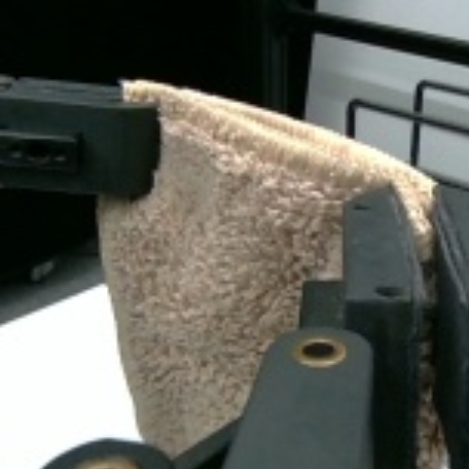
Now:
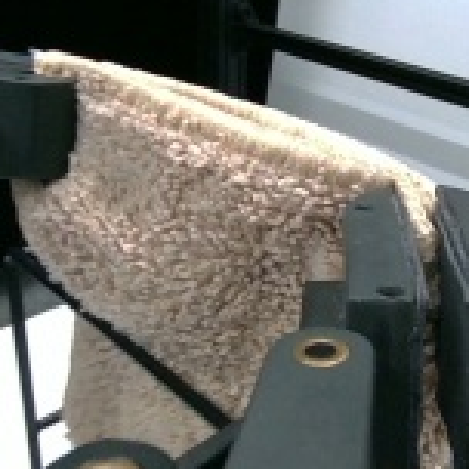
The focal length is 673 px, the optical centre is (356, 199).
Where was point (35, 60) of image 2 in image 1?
moved
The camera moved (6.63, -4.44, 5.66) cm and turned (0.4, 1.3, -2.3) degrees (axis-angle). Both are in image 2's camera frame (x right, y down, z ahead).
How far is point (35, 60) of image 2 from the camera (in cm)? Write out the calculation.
Same point in image 1: it moved, so can't triangulate
Estimated depth ≈ 15.9 cm
